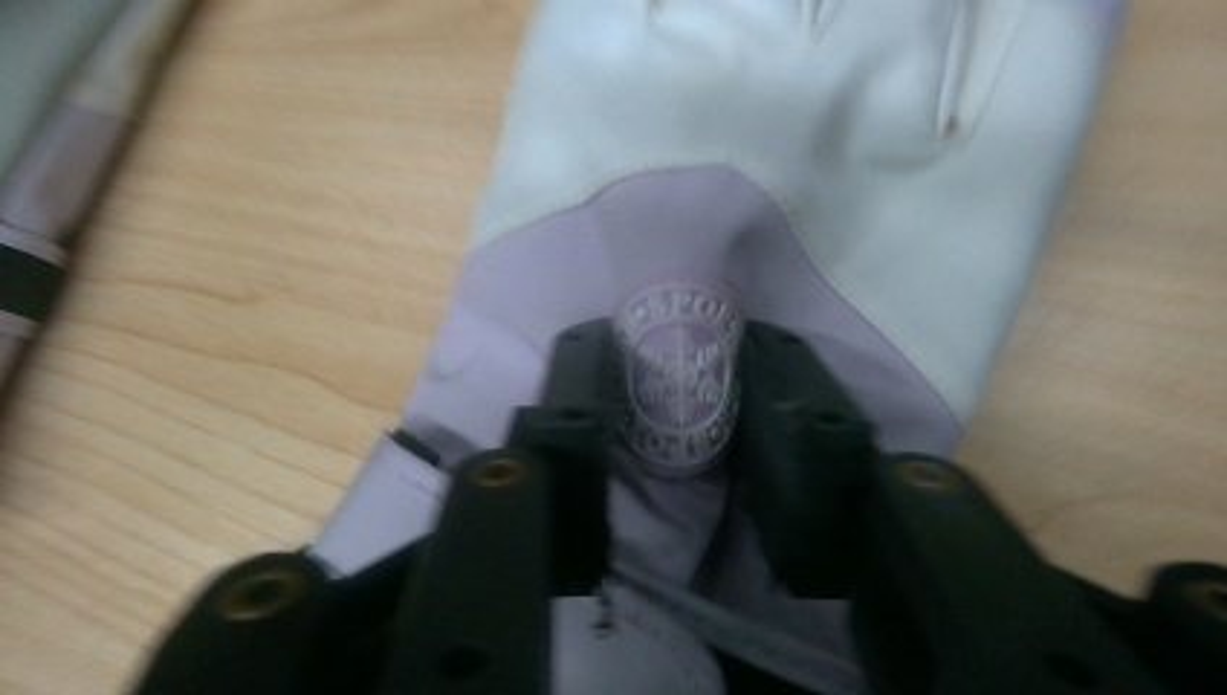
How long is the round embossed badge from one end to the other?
2.9 centimetres
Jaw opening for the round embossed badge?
1.7 centimetres
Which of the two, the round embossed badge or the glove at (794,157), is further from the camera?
the glove
